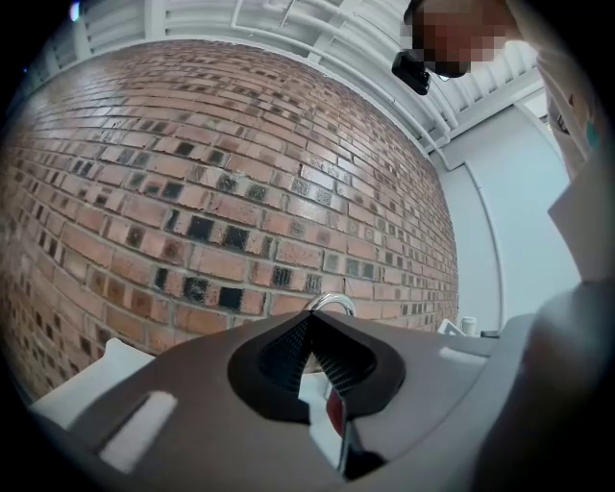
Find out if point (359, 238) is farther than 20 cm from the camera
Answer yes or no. Yes.
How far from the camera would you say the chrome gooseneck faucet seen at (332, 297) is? Approximately 26.4 cm.
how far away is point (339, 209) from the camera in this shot Approximately 43.0 cm.
